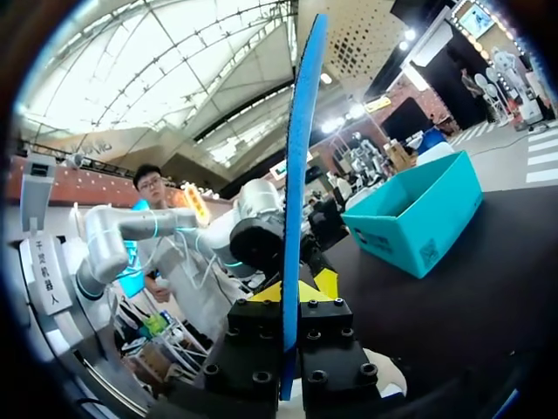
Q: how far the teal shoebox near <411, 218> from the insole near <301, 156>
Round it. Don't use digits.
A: Twenty-nine centimetres.
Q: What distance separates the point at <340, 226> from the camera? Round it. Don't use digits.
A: One hundred eighty-two centimetres.
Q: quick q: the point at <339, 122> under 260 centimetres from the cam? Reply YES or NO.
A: NO.
